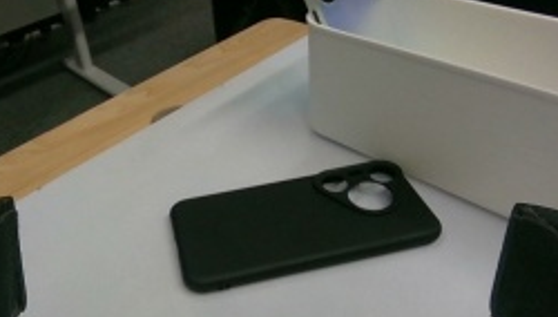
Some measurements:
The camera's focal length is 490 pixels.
Between point [117, 16] and point [356, 117], which is nearer the lens?
point [356, 117]
Quick check: how far is point [356, 117] from point [25, 130]? I need it in cm. No need to be exact.
145
Of point [333, 110] and point [489, 248], which is a longer way from the camera?
point [333, 110]
depth of point [121, 25]
I need it in cm. No need to be exact.
215
Report the depth value at point [25, 130]. I need it in cm. No need to be exact.
151
What's the camera's distance to point [150, 143]? I need it in cm. No need to be exact.
39
